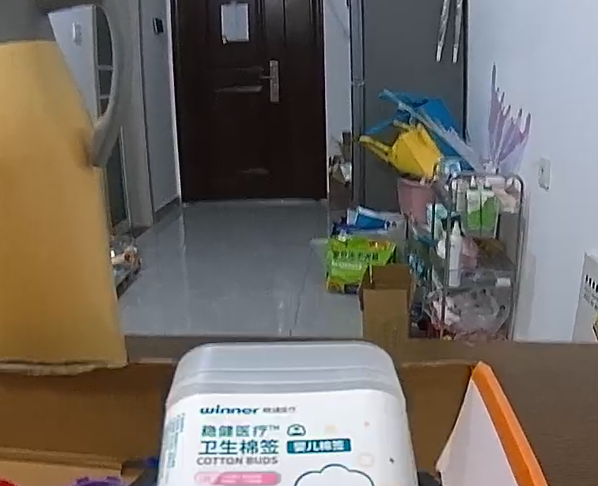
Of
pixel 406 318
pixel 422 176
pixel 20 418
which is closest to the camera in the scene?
pixel 20 418

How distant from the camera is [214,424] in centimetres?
12.2

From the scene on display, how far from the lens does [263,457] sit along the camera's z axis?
0.115 meters

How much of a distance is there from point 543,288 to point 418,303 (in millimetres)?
623

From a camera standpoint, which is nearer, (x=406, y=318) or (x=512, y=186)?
(x=512, y=186)

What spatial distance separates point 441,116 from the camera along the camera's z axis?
2.387 metres

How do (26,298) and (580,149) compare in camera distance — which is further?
(580,149)

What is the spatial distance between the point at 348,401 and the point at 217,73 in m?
4.500

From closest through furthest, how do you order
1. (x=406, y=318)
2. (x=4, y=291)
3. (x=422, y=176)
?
(x=4, y=291)
(x=406, y=318)
(x=422, y=176)

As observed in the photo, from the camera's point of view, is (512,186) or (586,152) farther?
(512,186)

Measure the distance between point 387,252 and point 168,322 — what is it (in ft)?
3.310

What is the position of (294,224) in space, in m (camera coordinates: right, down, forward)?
(-0.029, -0.131, 4.069)

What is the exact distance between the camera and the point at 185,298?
2804 mm

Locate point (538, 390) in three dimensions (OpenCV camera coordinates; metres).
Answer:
(0.169, 0.099, 0.381)

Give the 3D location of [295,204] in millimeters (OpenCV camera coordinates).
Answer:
(-27, -299, 4538)

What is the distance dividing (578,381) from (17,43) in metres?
0.452

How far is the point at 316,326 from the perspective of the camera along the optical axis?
2404mm

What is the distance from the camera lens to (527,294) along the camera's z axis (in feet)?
5.840

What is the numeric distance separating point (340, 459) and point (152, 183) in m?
4.075

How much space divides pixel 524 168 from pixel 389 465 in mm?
1873

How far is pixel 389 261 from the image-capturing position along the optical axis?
99.97 inches

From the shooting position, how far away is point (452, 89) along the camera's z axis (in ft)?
8.931

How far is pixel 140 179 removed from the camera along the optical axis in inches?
150.40
